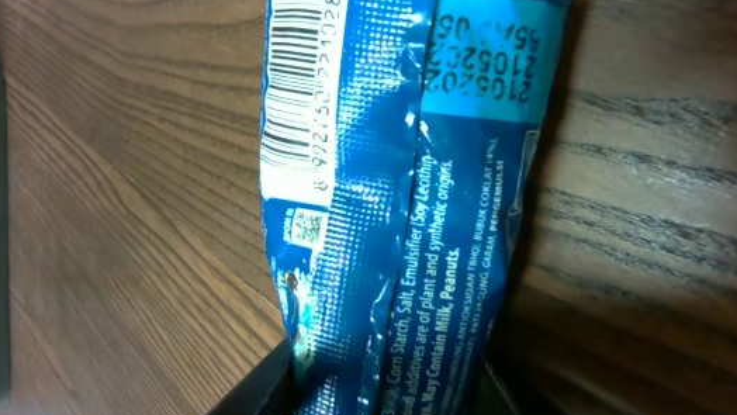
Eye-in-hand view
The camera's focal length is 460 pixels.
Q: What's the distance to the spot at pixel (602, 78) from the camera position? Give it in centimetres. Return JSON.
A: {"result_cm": 7.8}
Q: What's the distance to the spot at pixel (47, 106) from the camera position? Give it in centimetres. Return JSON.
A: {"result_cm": 25.2}
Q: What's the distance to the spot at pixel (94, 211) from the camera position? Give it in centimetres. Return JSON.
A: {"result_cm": 22.8}
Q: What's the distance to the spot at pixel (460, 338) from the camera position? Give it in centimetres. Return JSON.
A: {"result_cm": 7.4}
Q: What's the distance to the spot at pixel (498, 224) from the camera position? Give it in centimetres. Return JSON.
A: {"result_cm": 7.1}
